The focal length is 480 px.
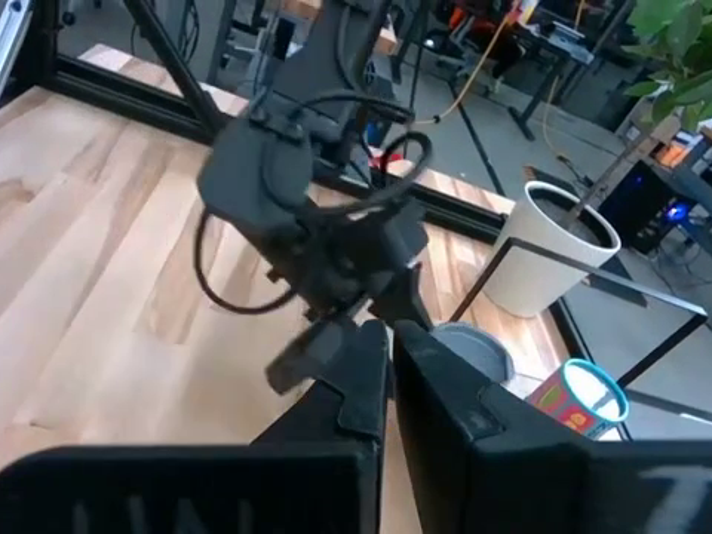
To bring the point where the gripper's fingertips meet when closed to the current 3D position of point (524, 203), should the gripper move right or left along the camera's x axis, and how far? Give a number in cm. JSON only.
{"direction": "right", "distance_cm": 19.4}

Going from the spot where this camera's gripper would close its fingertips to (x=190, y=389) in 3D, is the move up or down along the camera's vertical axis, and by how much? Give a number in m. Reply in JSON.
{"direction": "down", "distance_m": 0.077}

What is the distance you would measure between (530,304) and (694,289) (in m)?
3.18

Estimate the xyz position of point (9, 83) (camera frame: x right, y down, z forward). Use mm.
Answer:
(-428, -226, 584)

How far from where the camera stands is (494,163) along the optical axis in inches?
131.22

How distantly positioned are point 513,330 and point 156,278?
0.42m

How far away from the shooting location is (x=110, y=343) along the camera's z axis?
0.37 meters

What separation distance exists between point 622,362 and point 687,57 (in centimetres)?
214.3

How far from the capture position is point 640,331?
253.8cm

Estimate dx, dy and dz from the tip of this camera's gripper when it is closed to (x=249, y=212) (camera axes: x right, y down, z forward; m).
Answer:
(-0.067, -0.047, 0.152)

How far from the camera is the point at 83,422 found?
32.4 centimetres

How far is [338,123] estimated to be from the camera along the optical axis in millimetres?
340

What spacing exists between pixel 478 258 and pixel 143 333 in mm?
475

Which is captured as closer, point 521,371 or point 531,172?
point 521,371

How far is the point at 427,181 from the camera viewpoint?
83.4 centimetres

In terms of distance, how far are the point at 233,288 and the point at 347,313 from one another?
0.18 m

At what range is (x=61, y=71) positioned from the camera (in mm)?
629

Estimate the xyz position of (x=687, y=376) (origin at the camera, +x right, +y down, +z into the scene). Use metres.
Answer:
(1.630, 0.536, 2.372)

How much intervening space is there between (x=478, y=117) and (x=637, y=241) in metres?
1.57

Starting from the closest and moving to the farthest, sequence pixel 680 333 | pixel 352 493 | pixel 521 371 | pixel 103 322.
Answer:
pixel 352 493
pixel 103 322
pixel 680 333
pixel 521 371

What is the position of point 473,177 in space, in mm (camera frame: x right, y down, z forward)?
(744, -568, 3054)

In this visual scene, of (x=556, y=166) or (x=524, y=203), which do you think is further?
(x=556, y=166)

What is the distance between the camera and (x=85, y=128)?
567 millimetres

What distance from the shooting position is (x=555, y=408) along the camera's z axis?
402mm

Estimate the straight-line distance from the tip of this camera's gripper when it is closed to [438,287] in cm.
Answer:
50.7

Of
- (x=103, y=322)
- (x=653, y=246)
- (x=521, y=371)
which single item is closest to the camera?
(x=103, y=322)

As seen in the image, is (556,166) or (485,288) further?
(556,166)
